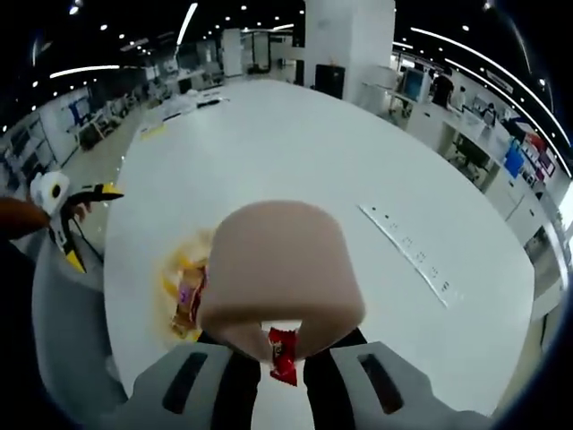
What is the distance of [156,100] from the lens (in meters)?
3.67

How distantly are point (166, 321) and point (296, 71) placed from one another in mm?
3881

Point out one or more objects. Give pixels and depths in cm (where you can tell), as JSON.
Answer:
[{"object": "tray", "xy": [183, 291], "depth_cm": 22.5}, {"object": "small red-wrapped sweet", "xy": [282, 351]}]

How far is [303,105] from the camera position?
859 mm

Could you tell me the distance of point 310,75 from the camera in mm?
2487

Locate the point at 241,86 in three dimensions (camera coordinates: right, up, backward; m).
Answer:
(-0.355, 1.090, -1.292)

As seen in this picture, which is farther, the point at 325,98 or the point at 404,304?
the point at 325,98

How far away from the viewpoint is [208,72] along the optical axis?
151.35 inches

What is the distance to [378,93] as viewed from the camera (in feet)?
7.07

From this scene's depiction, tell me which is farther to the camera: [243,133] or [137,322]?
[243,133]

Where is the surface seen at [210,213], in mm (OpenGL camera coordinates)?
(-151, 6, -375)

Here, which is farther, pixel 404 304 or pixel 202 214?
pixel 202 214

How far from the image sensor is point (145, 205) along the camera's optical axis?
15.42 inches

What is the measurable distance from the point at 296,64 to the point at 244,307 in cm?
389.1

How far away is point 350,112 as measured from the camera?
82.0 centimetres

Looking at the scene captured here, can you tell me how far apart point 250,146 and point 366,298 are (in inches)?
20.13

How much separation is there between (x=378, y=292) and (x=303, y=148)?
0.44 metres

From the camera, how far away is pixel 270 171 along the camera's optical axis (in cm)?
46.4
